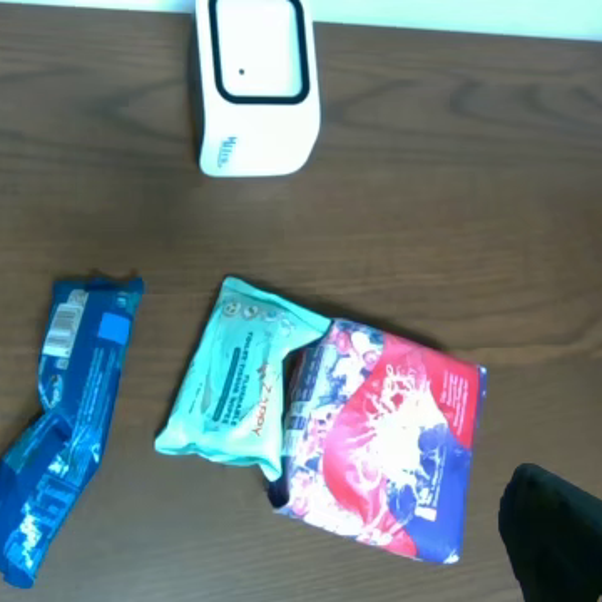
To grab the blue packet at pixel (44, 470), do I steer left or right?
left
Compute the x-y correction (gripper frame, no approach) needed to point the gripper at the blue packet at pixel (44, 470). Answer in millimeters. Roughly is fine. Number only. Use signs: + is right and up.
-111, -150
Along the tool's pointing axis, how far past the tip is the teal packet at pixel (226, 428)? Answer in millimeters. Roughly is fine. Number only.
200
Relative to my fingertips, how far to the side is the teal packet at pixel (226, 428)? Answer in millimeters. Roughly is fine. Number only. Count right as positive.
-9
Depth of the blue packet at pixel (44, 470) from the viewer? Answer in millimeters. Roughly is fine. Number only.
308
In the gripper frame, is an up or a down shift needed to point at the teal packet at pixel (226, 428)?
down
